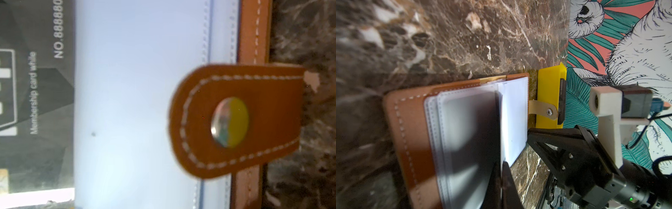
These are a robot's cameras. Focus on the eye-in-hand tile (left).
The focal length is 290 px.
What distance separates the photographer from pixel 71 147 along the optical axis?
132 millimetres

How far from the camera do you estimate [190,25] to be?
0.094 meters

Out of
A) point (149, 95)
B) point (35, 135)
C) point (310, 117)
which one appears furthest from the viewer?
point (35, 135)

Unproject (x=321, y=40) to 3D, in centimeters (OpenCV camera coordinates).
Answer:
(4.7, -1.8, 7.9)

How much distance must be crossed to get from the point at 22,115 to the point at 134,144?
4.6 cm

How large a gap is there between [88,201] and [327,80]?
10.0 centimetres

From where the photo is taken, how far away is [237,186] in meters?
0.095

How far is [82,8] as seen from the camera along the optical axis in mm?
119

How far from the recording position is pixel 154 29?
10.2 cm

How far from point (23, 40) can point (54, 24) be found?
1.2 centimetres

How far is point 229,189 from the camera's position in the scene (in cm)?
9.6

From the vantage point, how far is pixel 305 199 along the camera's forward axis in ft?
0.292

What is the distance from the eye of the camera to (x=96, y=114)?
121mm

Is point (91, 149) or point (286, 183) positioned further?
point (91, 149)

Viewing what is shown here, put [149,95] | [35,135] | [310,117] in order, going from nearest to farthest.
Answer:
[310,117] < [149,95] < [35,135]

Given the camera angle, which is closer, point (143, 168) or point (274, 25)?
point (274, 25)

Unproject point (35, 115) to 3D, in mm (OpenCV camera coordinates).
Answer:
(-47, 3, 130)

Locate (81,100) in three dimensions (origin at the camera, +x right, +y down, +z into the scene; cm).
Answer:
(-3.1, -0.2, 12.4)

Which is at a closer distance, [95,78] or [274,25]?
[274,25]

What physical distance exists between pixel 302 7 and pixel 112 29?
68mm

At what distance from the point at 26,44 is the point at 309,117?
105 millimetres

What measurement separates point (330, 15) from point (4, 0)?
11.4 cm

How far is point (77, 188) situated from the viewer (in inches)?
5.19
